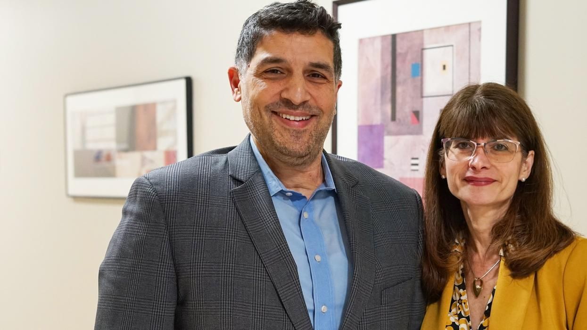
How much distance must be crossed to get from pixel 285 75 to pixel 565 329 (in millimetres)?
895

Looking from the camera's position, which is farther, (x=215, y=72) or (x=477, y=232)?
(x=215, y=72)

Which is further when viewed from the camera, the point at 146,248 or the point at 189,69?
the point at 189,69

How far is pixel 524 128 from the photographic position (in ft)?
4.57

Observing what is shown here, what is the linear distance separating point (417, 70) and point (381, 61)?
16 centimetres

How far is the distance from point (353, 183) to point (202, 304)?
1.77 feet

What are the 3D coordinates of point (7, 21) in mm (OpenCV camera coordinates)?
(-1806, -906, 3564)

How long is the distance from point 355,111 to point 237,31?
27.5 inches

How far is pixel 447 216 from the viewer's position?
62.4 inches

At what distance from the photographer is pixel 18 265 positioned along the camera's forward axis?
357cm

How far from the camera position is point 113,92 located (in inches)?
116

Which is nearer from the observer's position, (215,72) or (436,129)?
(436,129)

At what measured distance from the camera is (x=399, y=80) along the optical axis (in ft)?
6.78

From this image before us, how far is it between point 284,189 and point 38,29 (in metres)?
2.59

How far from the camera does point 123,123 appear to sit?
2.92 metres

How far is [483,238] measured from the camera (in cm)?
148

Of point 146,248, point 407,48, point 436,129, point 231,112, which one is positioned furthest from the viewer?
point 231,112

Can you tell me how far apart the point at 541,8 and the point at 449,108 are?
565mm

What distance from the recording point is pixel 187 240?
1.32 meters

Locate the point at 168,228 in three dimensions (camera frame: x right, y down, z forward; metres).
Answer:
(-0.29, 0.15, 1.33)

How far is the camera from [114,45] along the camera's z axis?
2.98 m

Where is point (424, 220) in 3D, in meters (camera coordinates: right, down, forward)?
(0.38, 0.16, 1.65)

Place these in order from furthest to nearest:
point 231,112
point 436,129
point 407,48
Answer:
point 231,112 → point 407,48 → point 436,129
